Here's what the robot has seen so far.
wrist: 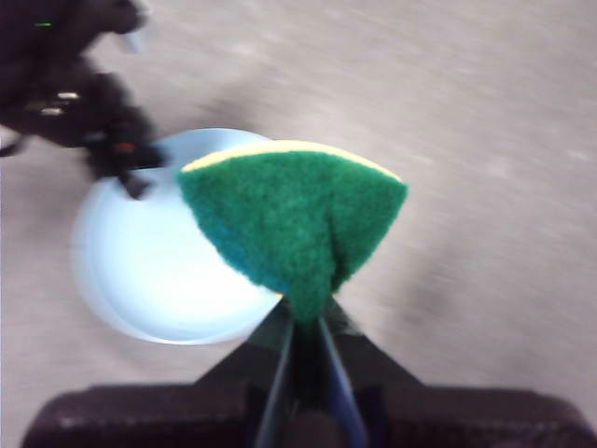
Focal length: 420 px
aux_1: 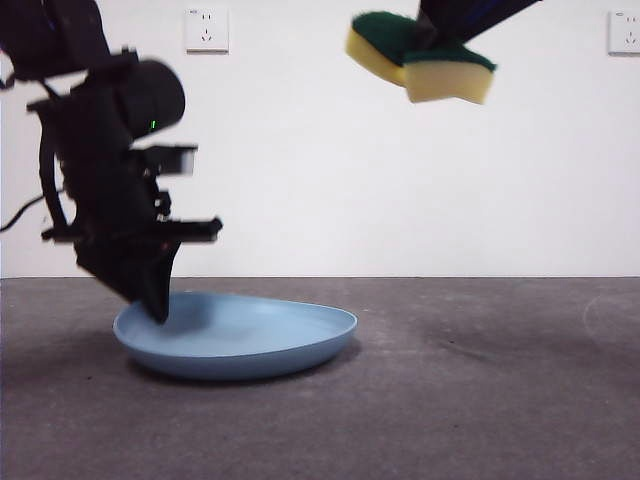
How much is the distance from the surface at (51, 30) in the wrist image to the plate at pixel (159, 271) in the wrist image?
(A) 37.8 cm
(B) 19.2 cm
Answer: B
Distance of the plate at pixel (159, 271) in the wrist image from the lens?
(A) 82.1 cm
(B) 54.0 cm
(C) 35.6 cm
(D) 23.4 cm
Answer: C
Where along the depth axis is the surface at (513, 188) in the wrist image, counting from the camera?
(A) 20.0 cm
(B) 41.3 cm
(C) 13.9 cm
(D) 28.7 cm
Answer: B
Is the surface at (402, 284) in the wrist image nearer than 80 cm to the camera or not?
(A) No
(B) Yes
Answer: B
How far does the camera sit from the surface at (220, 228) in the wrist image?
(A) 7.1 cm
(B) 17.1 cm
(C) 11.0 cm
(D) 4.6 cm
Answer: C
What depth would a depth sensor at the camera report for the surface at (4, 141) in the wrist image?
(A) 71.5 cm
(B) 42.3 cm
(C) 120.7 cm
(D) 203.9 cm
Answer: B
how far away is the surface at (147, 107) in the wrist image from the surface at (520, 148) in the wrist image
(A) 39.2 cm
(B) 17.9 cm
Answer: A
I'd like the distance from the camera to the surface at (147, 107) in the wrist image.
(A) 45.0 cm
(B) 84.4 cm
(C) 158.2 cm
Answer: A
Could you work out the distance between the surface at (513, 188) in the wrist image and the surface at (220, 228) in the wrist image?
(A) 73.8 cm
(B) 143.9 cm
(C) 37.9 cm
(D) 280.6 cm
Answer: C
